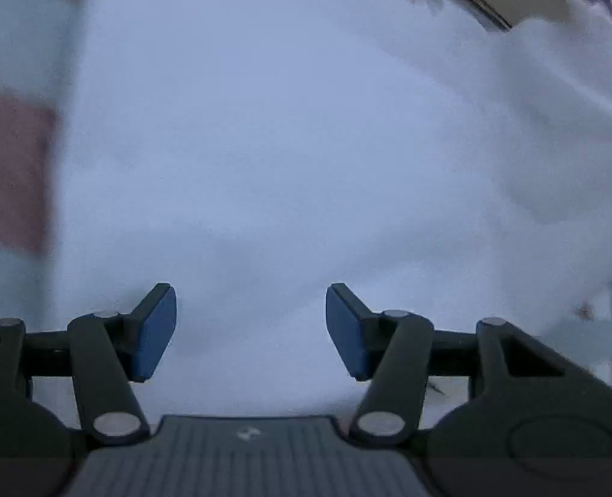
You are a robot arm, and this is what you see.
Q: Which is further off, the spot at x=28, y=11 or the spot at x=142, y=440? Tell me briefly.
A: Probably the spot at x=28, y=11.
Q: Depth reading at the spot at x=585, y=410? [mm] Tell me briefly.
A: 66 millimeters or so.
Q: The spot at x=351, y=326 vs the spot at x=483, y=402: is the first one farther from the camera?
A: Yes.
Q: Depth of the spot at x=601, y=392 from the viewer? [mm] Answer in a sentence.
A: That's 70 millimeters.
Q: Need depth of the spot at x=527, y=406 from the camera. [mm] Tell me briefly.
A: Roughly 69 millimeters.
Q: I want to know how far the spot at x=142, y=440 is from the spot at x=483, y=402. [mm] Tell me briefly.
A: Around 56 millimeters, point to point.
